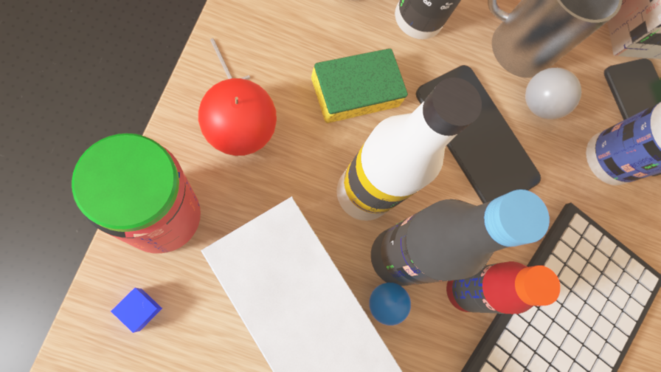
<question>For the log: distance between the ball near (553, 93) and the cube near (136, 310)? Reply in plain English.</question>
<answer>The ball near (553, 93) and the cube near (136, 310) sit about 46.3cm from each other.</answer>
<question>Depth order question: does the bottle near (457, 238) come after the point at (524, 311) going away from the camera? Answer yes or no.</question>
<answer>No</answer>
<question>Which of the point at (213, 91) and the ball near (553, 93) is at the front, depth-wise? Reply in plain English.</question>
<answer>In the depth comparison of the point at (213, 91) and the ball near (553, 93), the closer one is the point at (213, 91).</answer>
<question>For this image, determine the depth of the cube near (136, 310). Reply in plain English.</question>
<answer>The camera is separated from the cube near (136, 310) by 40.5cm.</answer>
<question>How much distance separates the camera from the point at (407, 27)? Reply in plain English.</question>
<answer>The point at (407, 27) appears at a camera distance of 53.7cm.</answer>
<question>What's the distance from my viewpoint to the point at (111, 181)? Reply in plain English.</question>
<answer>The point at (111, 181) has a depth from the camera of 31.9cm.</answer>
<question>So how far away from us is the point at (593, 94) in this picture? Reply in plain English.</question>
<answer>The depth of the point at (593, 94) is 56.9cm.</answer>
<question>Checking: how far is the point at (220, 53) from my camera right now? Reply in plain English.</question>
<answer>The camera sees the point at (220, 53) at a depth of 50.0cm.</answer>
